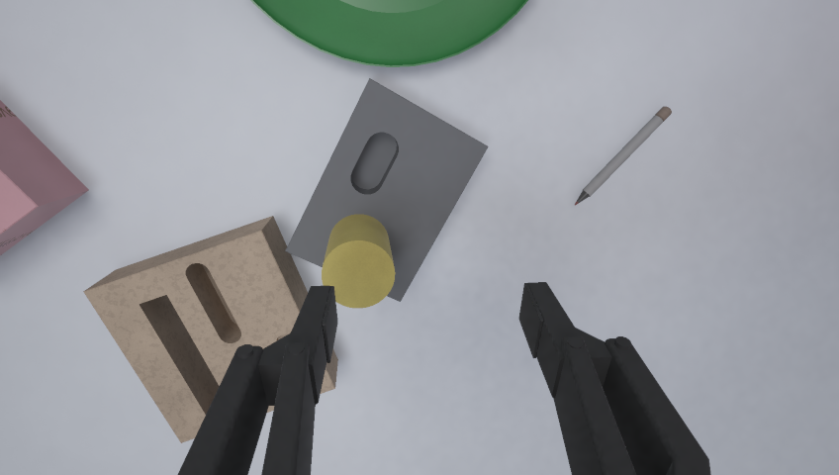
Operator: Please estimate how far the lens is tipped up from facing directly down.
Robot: around 19°
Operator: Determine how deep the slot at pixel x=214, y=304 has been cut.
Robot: around 1.0 inches
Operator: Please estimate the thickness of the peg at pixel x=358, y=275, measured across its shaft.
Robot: around 1.5 inches
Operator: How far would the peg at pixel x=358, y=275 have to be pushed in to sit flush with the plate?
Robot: around 2.1 inches
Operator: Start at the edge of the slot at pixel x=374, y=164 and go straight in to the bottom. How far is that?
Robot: around 0.7 inches
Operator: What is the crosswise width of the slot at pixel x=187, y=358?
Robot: around 0.7 inches
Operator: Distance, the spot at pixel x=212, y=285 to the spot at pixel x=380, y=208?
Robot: around 4.9 inches
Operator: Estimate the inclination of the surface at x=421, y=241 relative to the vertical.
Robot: around 90°
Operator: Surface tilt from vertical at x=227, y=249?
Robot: around 89°
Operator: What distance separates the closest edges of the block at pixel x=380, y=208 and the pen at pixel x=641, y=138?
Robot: around 3.3 inches
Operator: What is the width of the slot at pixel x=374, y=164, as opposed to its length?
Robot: around 0.8 inches
